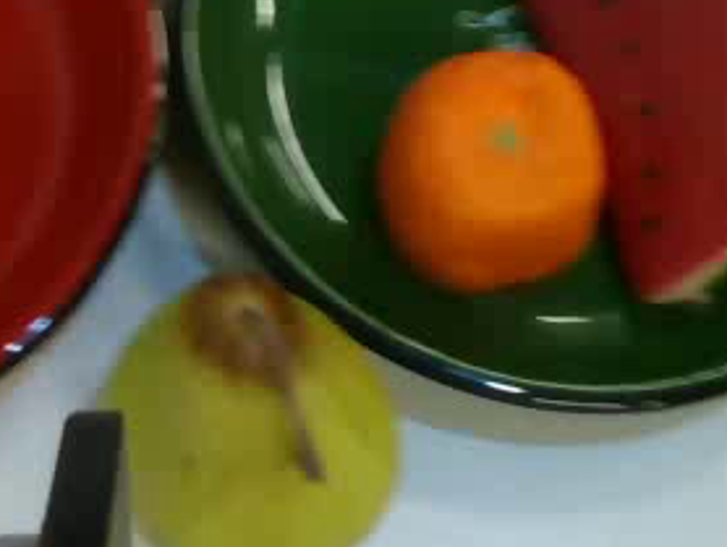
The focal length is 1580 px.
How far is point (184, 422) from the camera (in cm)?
37.2
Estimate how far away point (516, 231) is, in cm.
43.4
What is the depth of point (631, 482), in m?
0.442
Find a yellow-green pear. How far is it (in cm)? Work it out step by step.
Pixel: (252, 441)
Endpoints: (138, 329), (354, 546)
Span in the image = √((354 - 138)² + (546 - 329)²) = 306 px
Real span ≈ 7.5 cm
Depth = focal length · real span / span in the image = 1580 · 7.5 / 306 = 38.7 cm
